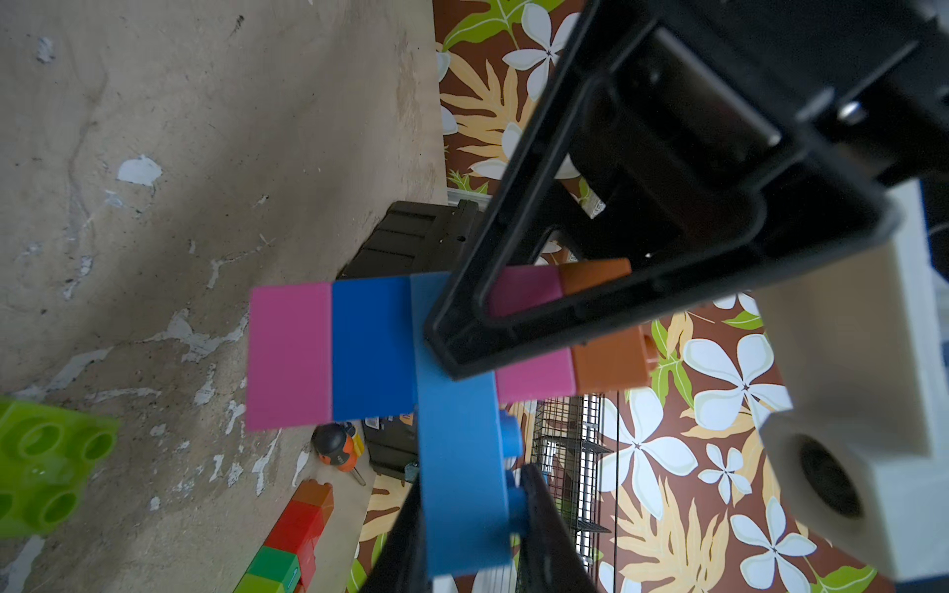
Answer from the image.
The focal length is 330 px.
the blue brick @ (373, 357) width, estimated:
2 cm
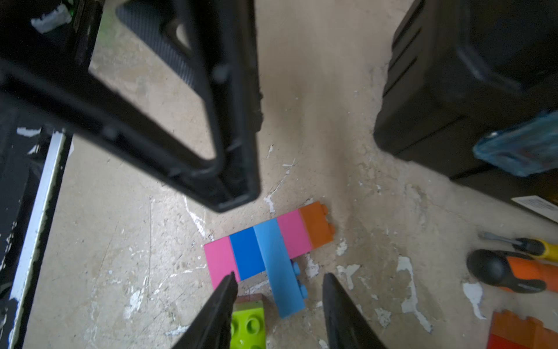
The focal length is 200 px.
the lego @ (248, 259) width, estimated:
2 cm
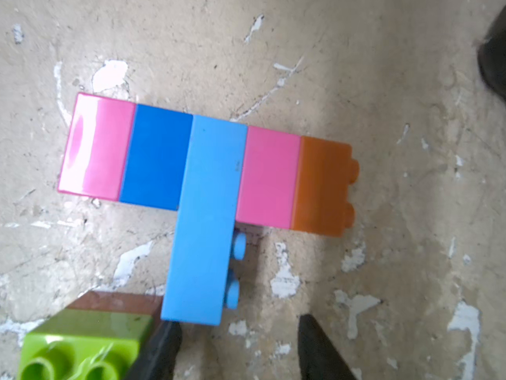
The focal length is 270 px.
the light-blue brick @ (197, 275) width, estimated:
2 cm
